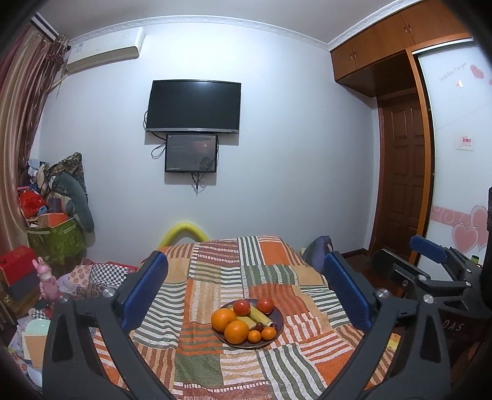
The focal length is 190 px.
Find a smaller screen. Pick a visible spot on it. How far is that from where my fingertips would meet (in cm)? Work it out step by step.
Where the fingertips would meet: pixel (246, 248), depth ≈ 13.1 cm
Smaller screen: pixel (191, 152), depth ≈ 133.3 cm
Ahead = object depth - fingertip depth = 133.3 - 13.1 = 120.2 cm
Right of the fingertips ≈ -40.8 cm
Down from the fingertips ≈ -37.6 cm
Distance = sqrt(ahead^2 + right^2 + down^2) = sqrt(120.2^2 + (-40.8)^2 + (-37.6)^2) = 132.4 cm
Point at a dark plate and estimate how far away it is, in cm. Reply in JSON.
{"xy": [278, 317], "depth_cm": 44.8}
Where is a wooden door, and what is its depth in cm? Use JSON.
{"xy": [403, 178], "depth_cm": 152.6}
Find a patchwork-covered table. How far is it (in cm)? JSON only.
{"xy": [215, 277], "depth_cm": 64.8}
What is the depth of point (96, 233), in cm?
126.6
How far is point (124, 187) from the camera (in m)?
1.300
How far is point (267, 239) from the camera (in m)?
0.940
